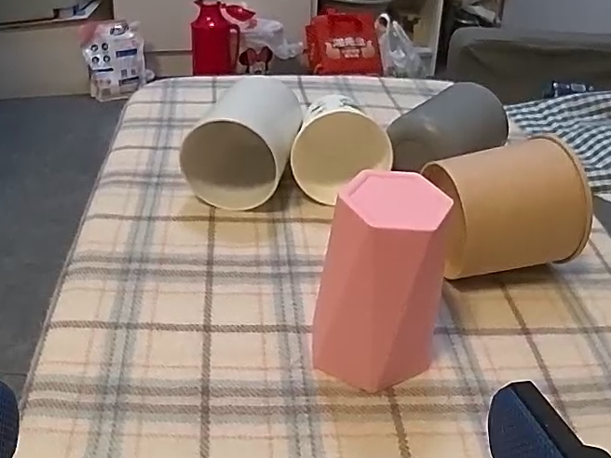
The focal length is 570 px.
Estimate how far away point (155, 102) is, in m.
0.562
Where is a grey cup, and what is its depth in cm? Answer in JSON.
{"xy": [461, 119], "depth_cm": 40.0}
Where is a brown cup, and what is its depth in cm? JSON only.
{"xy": [523, 203], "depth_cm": 30.6}
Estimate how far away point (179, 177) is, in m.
0.445
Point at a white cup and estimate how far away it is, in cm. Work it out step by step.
Location: (234, 157)
Edges: (198, 197), (295, 95)
Span in pixels = sqrt((295 - 198)**2 + (197 - 95)**2) = 141 px
Actual span ~ 10.7 cm
Depth = focal length * actual span / span in pixels = 570 * 10.7 / 141 = 43.3 cm
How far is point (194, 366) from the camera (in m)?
0.289
